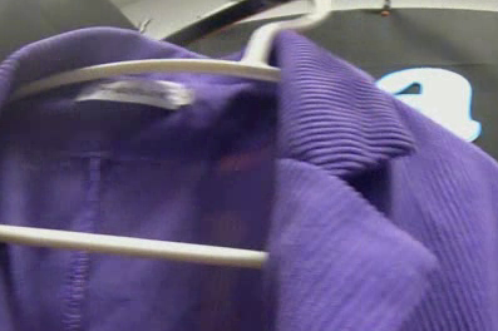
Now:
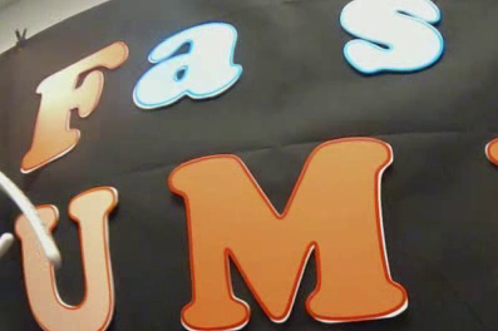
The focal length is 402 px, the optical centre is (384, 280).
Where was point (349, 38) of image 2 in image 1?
out of view
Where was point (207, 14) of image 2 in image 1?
[433, 58]
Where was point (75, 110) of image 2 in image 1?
hidden
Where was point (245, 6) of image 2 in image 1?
[475, 61]
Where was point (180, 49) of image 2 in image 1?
[408, 88]
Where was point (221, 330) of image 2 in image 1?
out of view
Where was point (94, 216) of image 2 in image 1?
hidden
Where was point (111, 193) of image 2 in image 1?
hidden
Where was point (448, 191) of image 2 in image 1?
out of view
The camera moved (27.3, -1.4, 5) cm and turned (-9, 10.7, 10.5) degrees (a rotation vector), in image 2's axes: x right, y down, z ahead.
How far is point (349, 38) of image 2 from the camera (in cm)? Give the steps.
In image 1: out of view, so can't triangulate
Depth ≈ 68.0 cm
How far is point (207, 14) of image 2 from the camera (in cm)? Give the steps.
In image 1: (433, 58)
Lens distortion: too large to triangulate
Depth ≈ 68.6 cm
